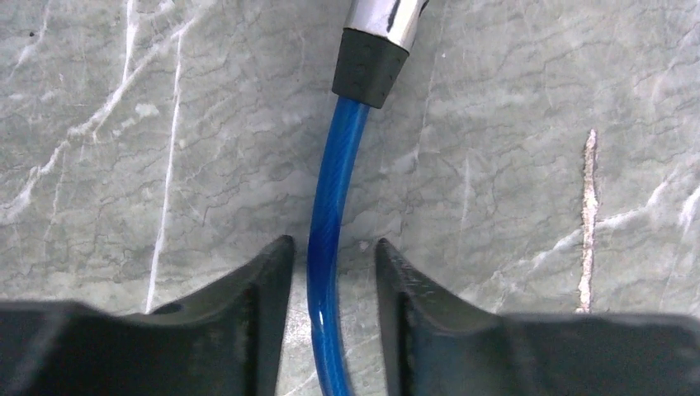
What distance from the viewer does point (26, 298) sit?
158 millimetres

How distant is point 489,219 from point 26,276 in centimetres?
20.4

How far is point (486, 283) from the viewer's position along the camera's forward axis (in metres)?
0.156

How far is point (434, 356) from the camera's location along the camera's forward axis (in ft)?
0.161

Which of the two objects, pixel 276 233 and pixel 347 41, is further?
pixel 276 233

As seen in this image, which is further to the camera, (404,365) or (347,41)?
(347,41)

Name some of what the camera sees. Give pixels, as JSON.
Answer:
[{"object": "blue cable", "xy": [334, 182]}]

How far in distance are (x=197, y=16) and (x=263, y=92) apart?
0.037 meters

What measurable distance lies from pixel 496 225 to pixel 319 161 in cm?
8.0

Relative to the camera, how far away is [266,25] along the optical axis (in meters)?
0.136

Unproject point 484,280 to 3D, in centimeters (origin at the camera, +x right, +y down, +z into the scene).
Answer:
(6.0, 3.5, 15.6)

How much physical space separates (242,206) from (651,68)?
17.2cm

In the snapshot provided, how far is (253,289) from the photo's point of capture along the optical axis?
8.9 centimetres

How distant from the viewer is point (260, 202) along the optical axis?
0.490 feet

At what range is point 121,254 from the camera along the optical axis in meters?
0.154

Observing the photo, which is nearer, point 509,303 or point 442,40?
point 442,40

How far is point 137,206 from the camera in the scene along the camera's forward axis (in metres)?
0.150

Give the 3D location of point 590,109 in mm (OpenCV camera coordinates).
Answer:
(97, -36, 141)
